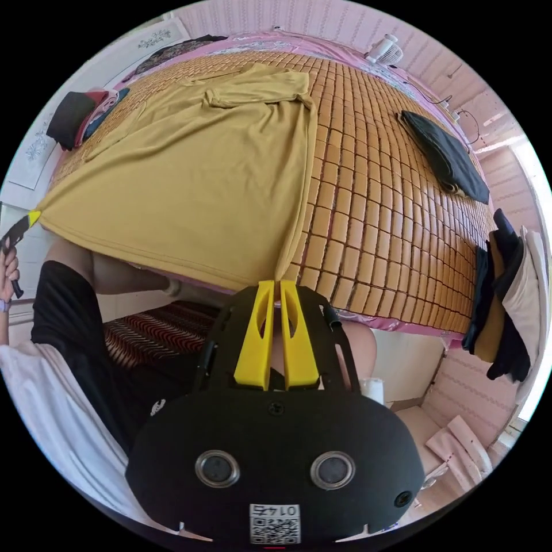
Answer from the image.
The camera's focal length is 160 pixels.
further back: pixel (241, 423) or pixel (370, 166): pixel (370, 166)
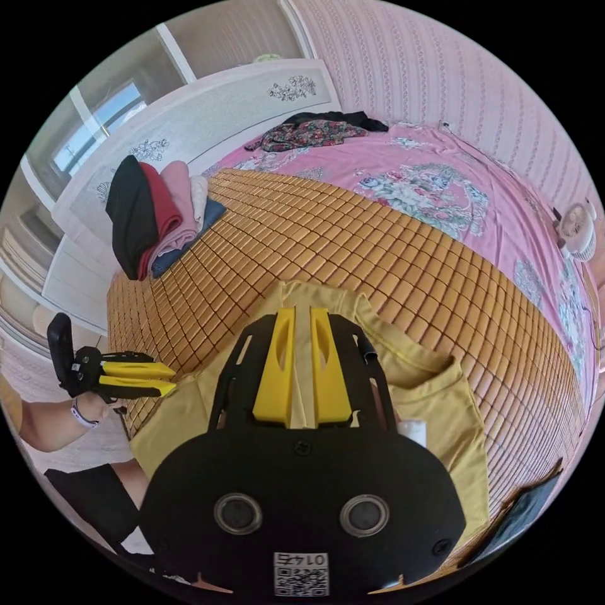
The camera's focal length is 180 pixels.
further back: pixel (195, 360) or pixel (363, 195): pixel (363, 195)
